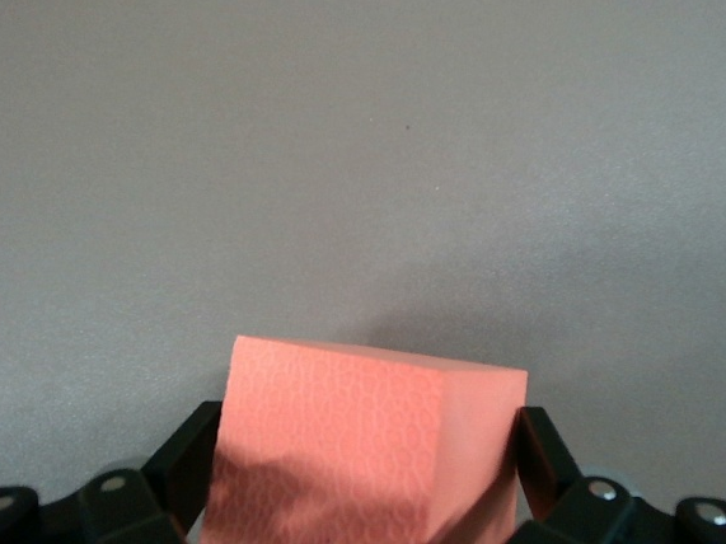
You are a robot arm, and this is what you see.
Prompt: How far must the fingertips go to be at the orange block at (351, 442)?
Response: approximately 0.063 m

